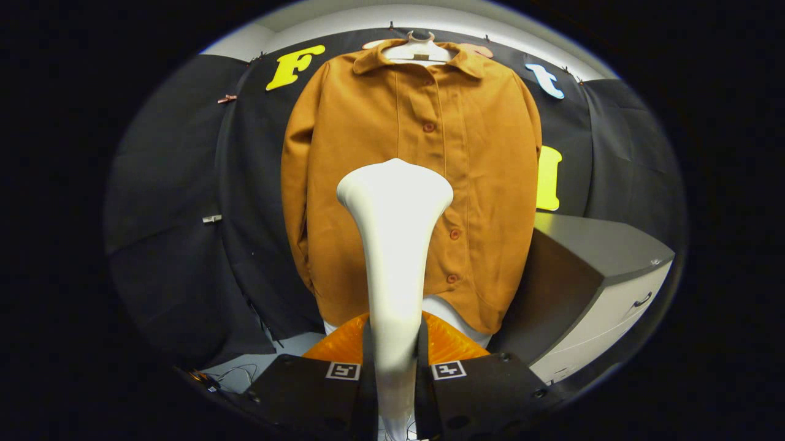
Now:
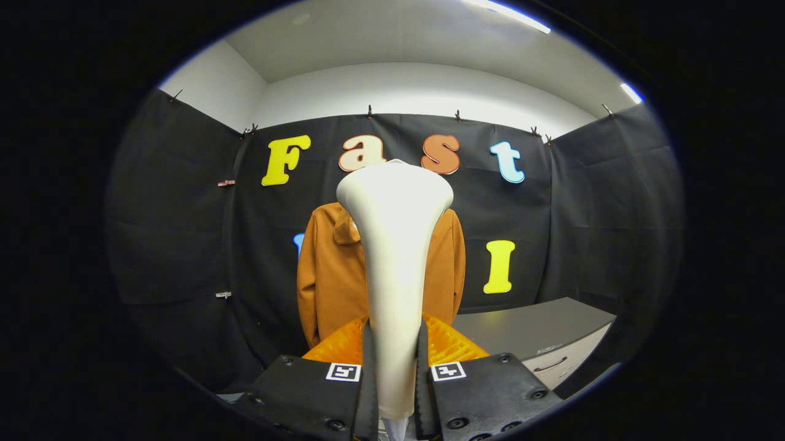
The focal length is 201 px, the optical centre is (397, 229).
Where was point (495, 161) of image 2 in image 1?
[533, 75]
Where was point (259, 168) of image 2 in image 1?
[264, 78]
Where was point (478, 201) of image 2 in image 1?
hidden
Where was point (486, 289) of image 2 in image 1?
[535, 204]
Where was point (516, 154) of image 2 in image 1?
[552, 77]
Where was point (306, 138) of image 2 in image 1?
[321, 47]
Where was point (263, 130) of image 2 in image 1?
[272, 53]
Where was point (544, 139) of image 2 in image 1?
[576, 79]
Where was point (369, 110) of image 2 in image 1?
[391, 25]
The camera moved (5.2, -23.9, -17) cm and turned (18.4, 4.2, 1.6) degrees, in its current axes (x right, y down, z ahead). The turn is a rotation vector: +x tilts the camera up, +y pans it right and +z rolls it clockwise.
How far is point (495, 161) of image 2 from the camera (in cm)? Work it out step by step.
In image 1: (533, 75)
Lens distortion: too large to triangulate
Depth by eye ~ 91.3 cm
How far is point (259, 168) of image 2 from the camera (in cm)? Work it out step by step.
In image 1: (264, 78)
Lens distortion: too large to triangulate
Depth by eye ~ 87.0 cm
